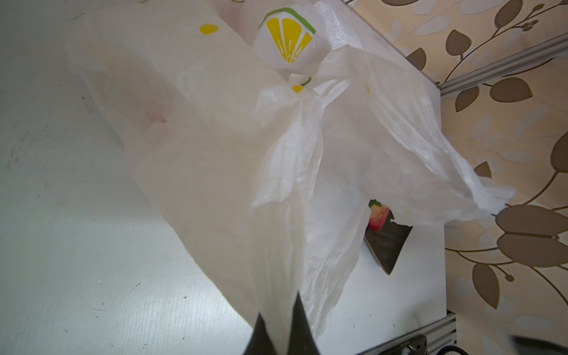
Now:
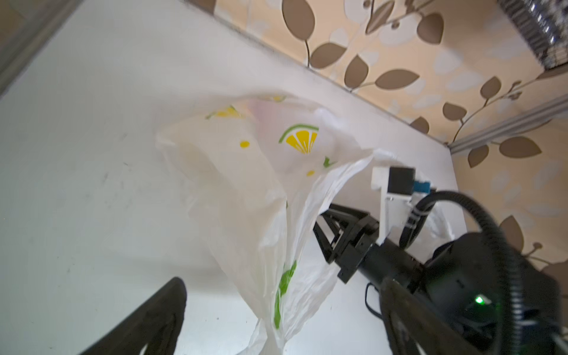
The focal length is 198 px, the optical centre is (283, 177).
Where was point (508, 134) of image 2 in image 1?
[504, 74]
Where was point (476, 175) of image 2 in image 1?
[460, 120]
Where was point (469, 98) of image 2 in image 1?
[480, 26]
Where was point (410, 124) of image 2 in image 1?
[406, 57]
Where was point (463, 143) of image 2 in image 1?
[454, 84]
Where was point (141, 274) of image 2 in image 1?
[61, 260]
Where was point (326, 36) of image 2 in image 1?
out of view
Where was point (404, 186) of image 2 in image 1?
moved
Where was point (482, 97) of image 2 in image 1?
[495, 24]
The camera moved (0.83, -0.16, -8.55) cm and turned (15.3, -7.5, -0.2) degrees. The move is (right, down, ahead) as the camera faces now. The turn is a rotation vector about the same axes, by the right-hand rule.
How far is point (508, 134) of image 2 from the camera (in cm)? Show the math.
Match in image 1: (504, 74)
Lens distortion: small, but non-square pixels can throw off triangulation
Estimated depth ~ 66.6 cm
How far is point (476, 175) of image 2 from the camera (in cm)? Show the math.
Match in image 1: (460, 120)
Lens distortion: small
Without the rotation = (460, 120) rotated by (-15.3, 7.5, 0.2) degrees = (504, 171)
Parallax in x = 504 - 476 = 28 px
Pixels from centre = 504 - 283 = 221 px
Depth = (focal length * move right - pixels from centre * move ahead) / parallax = (198 * 0.83 - 221 * (-8.55)) / 28 = (164.34 - (-1889.55)) / 28 = 2053.89 / 28 = 73.4 cm
